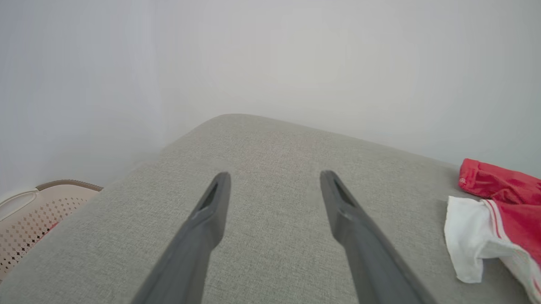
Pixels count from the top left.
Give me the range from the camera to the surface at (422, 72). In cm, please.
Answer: 51.3 cm, roughly.
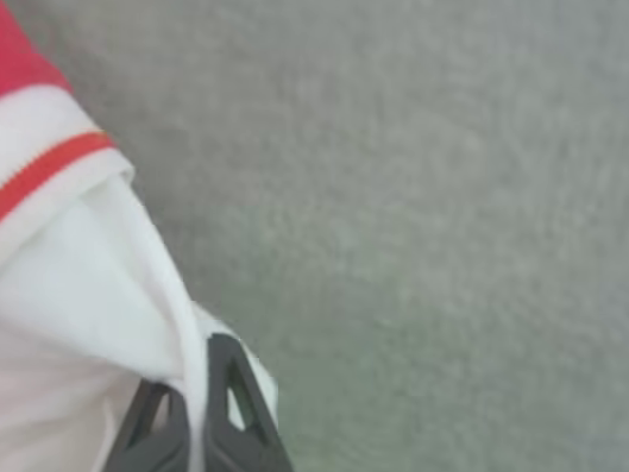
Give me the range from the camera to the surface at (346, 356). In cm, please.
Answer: 14.6 cm, roughly.
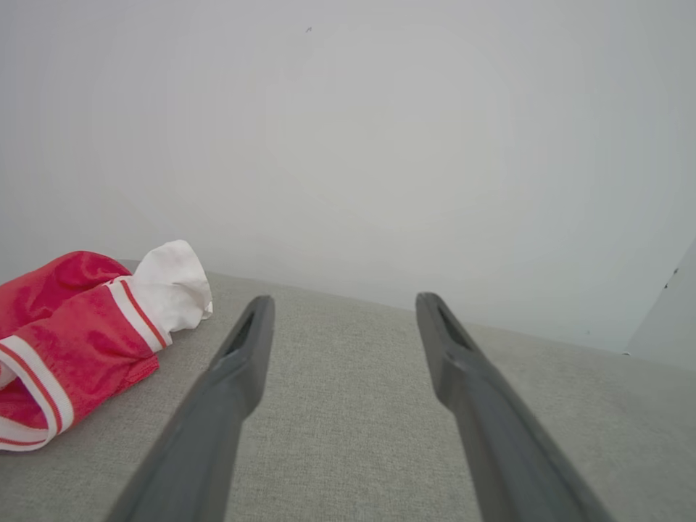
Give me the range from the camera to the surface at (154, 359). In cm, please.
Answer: 28.2 cm, roughly.
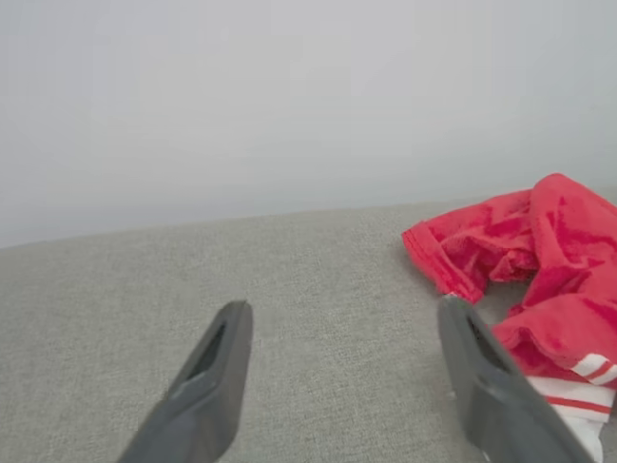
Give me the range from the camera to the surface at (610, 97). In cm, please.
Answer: 57.5 cm, roughly.
